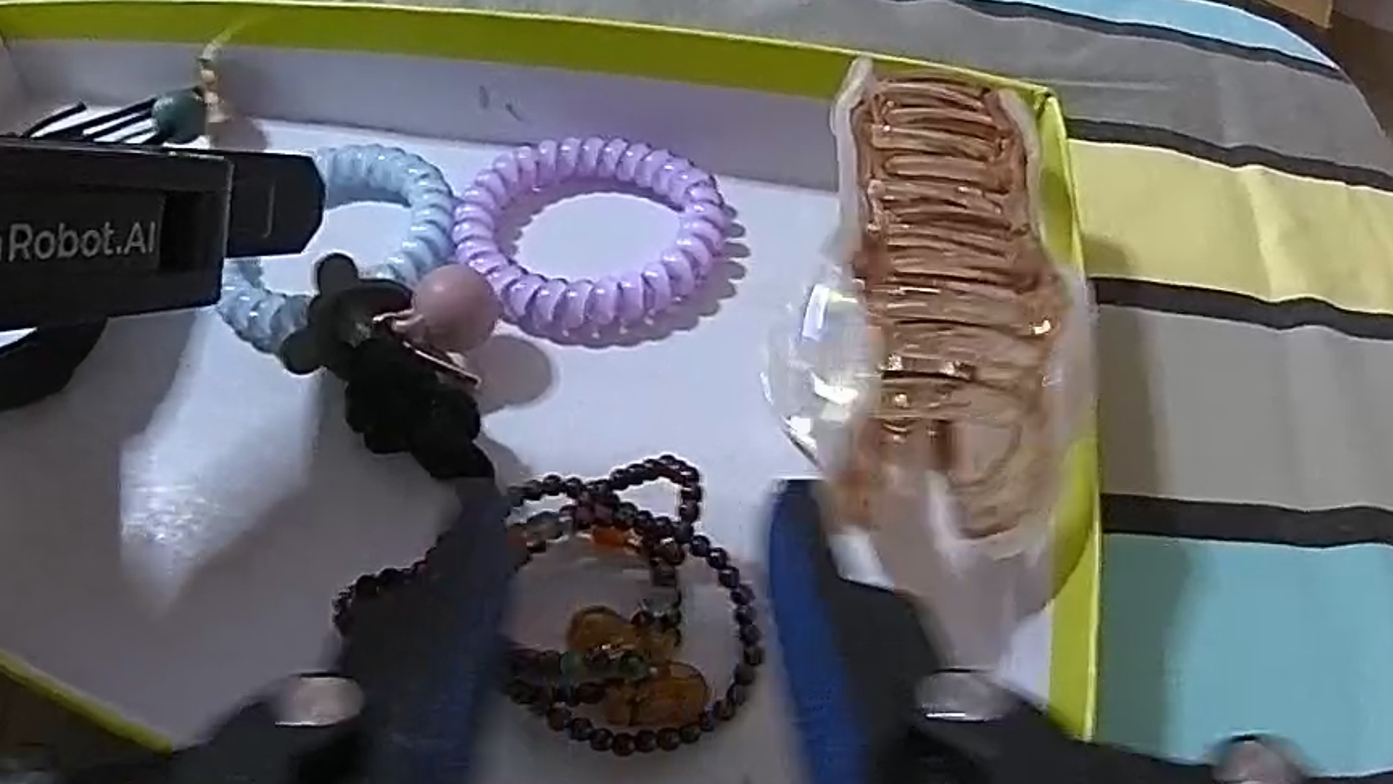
Question: Ignore everything else; how wide is the purple coil (millimeters)? Tell me briefly.
Answer: I'd put it at 52 millimetres.

